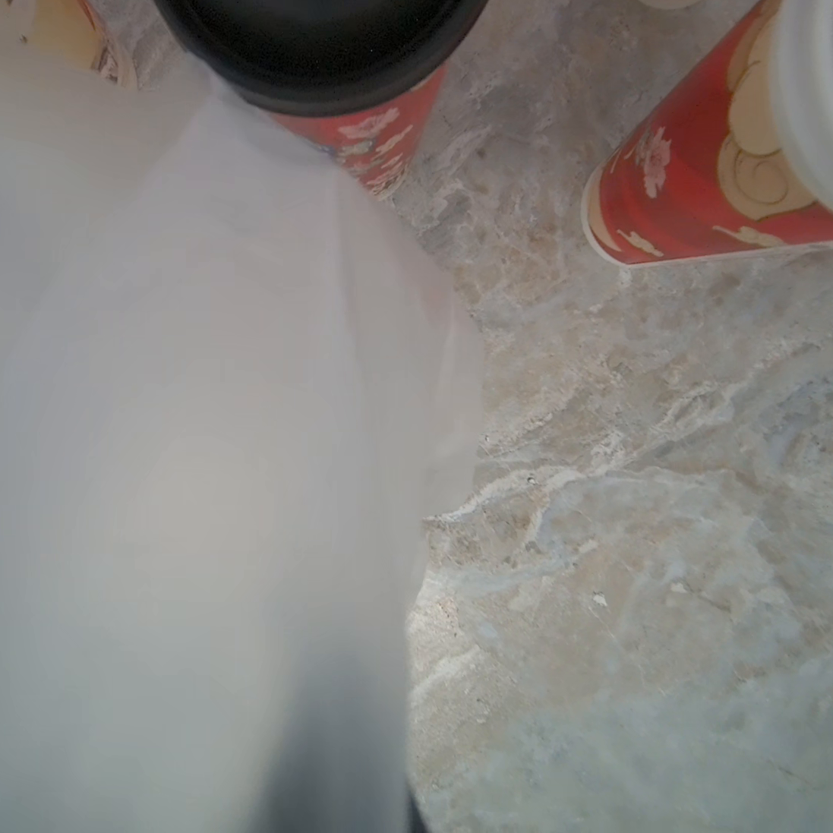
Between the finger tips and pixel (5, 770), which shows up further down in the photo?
Pixel (5, 770)
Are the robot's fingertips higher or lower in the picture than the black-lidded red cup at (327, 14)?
Lower
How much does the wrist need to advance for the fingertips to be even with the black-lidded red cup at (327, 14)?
Roughly 7.0 cm
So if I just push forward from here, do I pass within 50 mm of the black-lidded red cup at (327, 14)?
No
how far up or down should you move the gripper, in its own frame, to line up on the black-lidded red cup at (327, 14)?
Up: 10.4 cm
